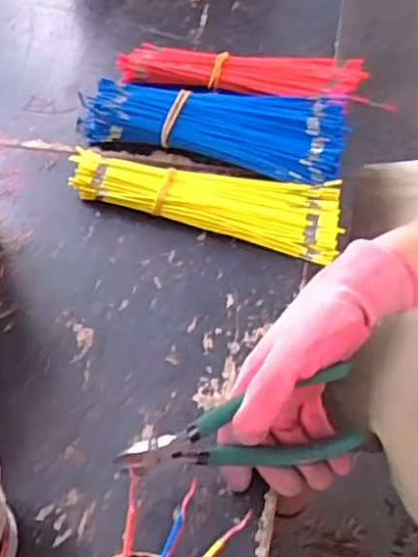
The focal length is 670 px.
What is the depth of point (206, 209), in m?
0.576
